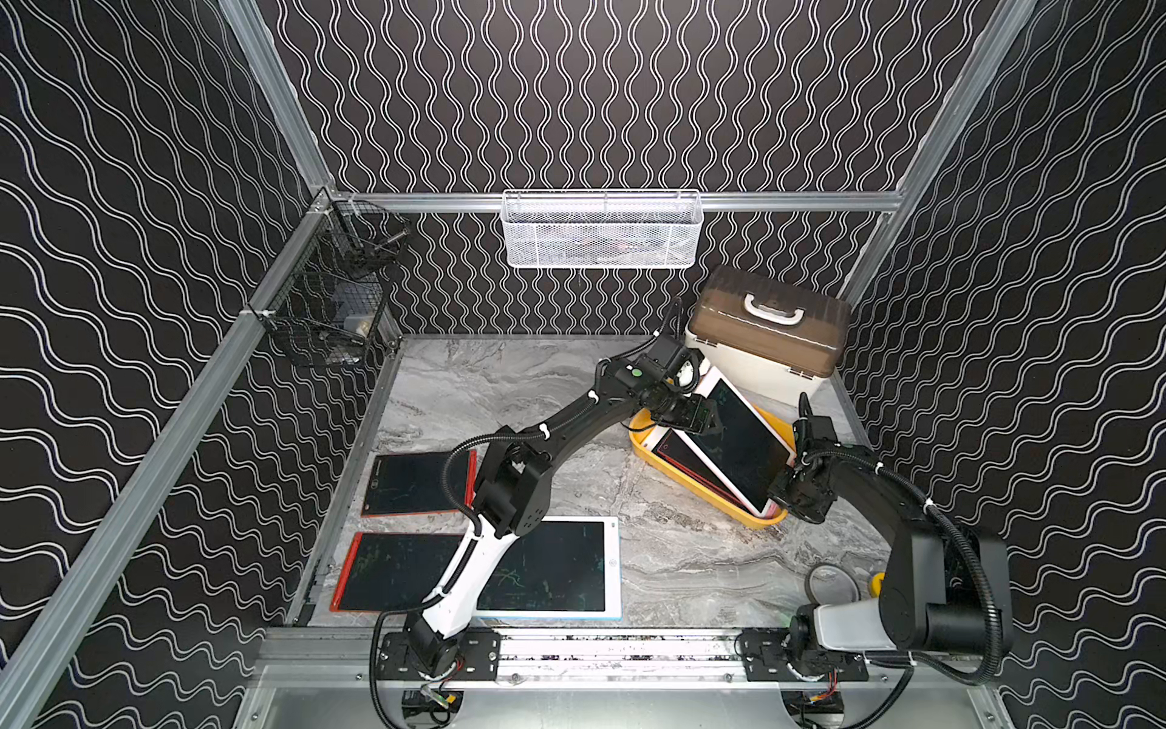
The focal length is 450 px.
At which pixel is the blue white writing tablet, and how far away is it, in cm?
(572, 568), 85.5 cm
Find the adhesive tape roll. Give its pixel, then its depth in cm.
(826, 582), 83.5 cm
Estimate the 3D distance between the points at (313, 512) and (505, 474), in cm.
56.9
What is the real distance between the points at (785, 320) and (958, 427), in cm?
35.6
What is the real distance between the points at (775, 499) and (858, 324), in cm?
57.9
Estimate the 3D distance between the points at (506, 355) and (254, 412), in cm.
57.0
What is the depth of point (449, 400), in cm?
109.9
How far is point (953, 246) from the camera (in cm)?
83.1
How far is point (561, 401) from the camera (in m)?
1.098
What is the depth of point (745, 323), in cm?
96.4
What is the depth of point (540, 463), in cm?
55.6
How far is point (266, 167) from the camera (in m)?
0.781
